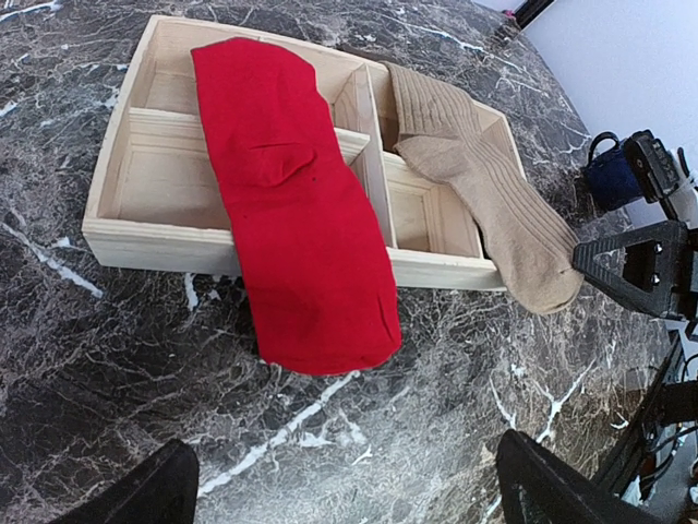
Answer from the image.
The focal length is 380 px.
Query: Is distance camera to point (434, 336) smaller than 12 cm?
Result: No.
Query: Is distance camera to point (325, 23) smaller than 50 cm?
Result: Yes.
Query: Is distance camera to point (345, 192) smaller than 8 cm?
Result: No.
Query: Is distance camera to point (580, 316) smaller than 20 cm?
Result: No.
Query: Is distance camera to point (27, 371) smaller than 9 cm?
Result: No.
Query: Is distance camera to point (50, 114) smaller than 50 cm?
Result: Yes.
